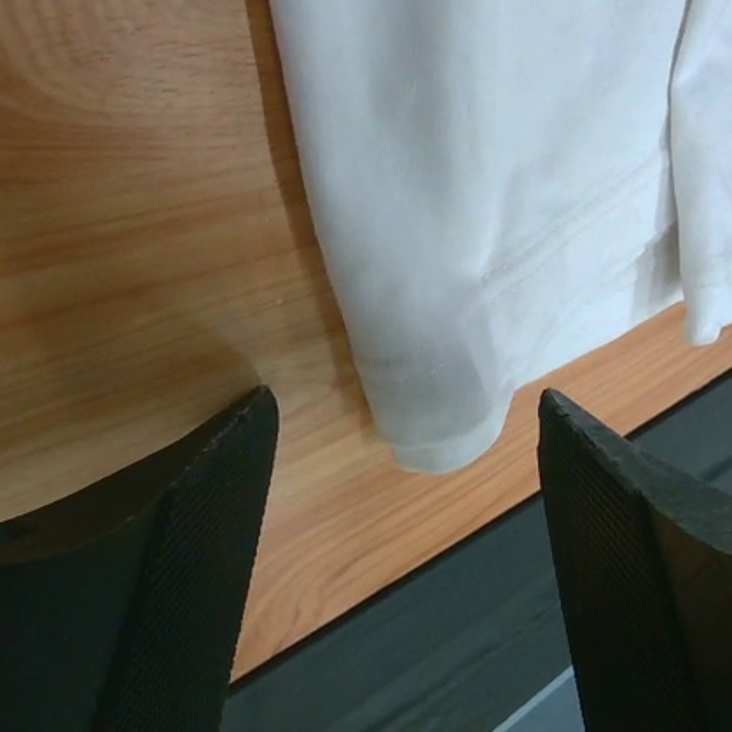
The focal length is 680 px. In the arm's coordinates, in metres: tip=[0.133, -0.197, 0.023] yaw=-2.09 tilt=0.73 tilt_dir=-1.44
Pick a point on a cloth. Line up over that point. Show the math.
Cloth: at (491, 51)
Spot straight below the gripper: (377, 390)
Error right in the image ≈ 0.027 m
Error up in the image ≈ 0.072 m
Image right, in the arm's axes = (cos(yaw), sin(yaw)) = (cos(-2.09), sin(-2.09)) = (-0.496, -0.868)
Image up, in the arm's axes = (-sin(yaw), cos(yaw)) = (0.868, -0.496)
Move = error right × image right + error up × image up = 0.027 × (-0.496, -0.868) + 0.072 × (0.868, -0.496) = (0.049, -0.059) m
New position = tip + move = (0.133, -0.197) + (0.049, -0.059) = (0.182, -0.256) m
Length of the move = √(0.049² + (-0.059)²) = 0.077 m
Lined up before moving (within 0.02 m)? 0.077 ≥ 0.02, so no
